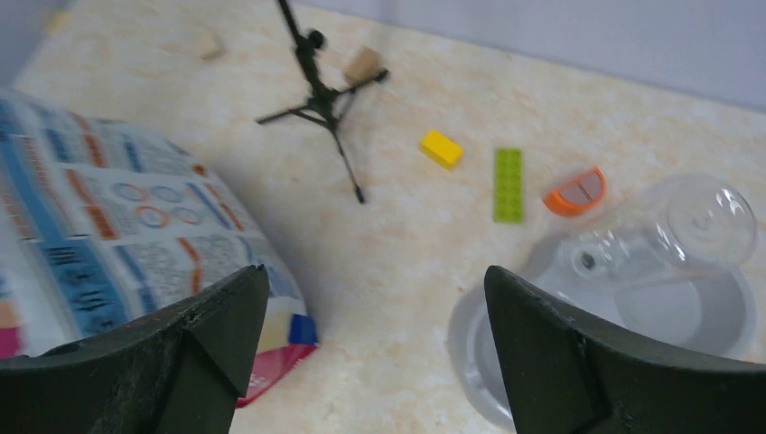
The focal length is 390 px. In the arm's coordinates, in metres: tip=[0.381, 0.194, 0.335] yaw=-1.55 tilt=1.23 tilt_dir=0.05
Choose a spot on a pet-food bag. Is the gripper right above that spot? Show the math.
Pet-food bag: at (128, 230)
Going straight down, the gripper lands at: (398, 336)
Gap right in the image: about -0.183 m
Gap up in the image: about 0.057 m
Image right, in the arm's axes = (cos(yaw), sin(yaw)) = (cos(-1.55), sin(-1.55)) = (0.021, -1.000)
Image up, in the arm's axes = (-sin(yaw), cos(yaw)) = (1.000, 0.021)
Move = gap right * image right + gap up * image up = -0.183 * (0.021, -1.000) + 0.057 * (1.000, 0.021) = (0.053, 0.184) m
Target = tip + move = (0.381, 0.194) + (0.053, 0.184) = (0.434, 0.378) m
Length of the move = sqrt(0.053^2 + 0.184^2) = 0.191 m
Lined up (within 0.02 m)? 0.191 >= 0.02, so no
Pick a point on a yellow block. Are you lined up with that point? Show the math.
Yellow block: at (440, 148)
Going straight down, the gripper lands at: (398, 336)
Gap right in the image: about 0.057 m
Gap up in the image: about 0.219 m
Image right, in the arm's axes = (cos(yaw), sin(yaw)) = (cos(-1.55), sin(-1.55)) = (0.021, -1.000)
Image up, in the arm's axes = (-sin(yaw), cos(yaw)) = (1.000, 0.021)
Move = gap right * image right + gap up * image up = 0.057 * (0.021, -1.000) + 0.219 * (1.000, 0.021) = (0.220, -0.052) m
Target = tip + move = (0.381, 0.194) + (0.220, -0.052) = (0.601, 0.142) m
Length of the move = sqrt(0.220^2 + (-0.052)^2) = 0.226 m
Lined up (within 0.02 m)? 0.226 >= 0.02, so no
